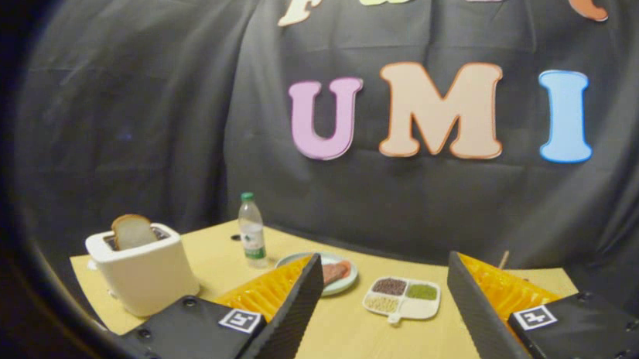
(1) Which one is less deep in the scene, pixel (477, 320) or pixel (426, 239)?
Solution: pixel (477, 320)
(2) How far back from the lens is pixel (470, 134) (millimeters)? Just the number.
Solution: 569
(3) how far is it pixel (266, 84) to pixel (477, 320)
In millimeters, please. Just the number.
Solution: 1081
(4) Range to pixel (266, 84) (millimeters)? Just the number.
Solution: 980
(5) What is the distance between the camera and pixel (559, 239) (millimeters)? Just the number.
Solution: 453
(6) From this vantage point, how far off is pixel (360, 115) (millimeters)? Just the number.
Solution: 752
